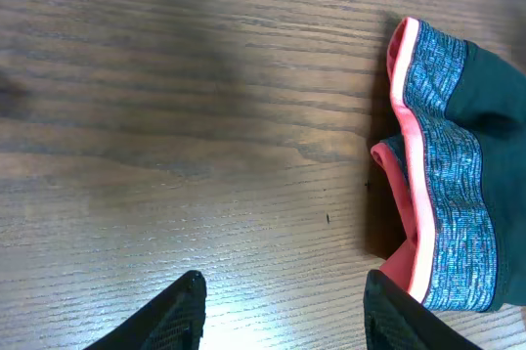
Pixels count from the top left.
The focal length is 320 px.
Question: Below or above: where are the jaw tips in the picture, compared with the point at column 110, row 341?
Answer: above

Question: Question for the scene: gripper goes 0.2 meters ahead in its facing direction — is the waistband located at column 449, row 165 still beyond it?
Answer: no

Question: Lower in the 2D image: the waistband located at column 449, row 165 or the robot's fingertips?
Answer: the robot's fingertips

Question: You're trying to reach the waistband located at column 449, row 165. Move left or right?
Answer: right

